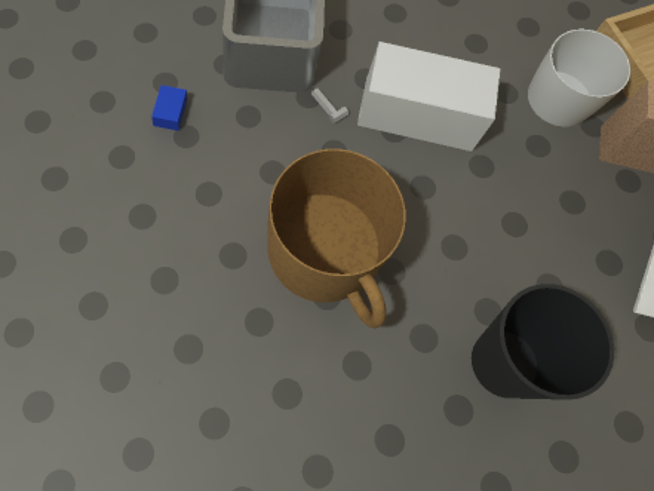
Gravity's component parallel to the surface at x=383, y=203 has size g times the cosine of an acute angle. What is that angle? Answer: ~2°.
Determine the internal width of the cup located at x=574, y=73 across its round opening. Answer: ~6.7 cm.
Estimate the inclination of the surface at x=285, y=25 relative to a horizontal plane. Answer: ~0°.
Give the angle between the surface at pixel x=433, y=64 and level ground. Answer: ~0°.
